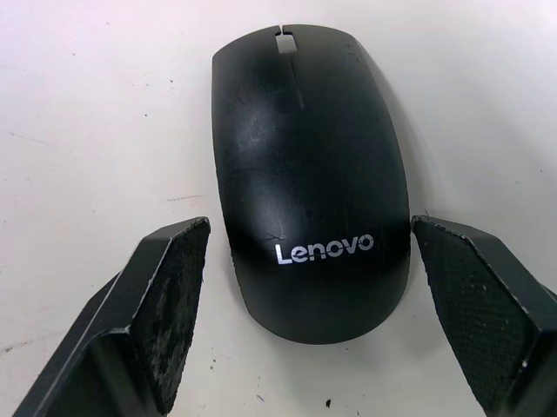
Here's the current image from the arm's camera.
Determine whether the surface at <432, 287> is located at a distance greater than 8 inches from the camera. no
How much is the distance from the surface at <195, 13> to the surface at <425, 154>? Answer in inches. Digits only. 4.2
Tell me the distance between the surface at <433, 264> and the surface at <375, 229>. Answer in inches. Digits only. 0.7
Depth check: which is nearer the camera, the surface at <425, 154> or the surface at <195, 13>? surface at <425, 154>
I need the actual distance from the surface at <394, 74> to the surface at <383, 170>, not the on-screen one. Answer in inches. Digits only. 1.9
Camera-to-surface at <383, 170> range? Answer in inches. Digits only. 3.9
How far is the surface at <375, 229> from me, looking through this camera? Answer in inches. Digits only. 3.6
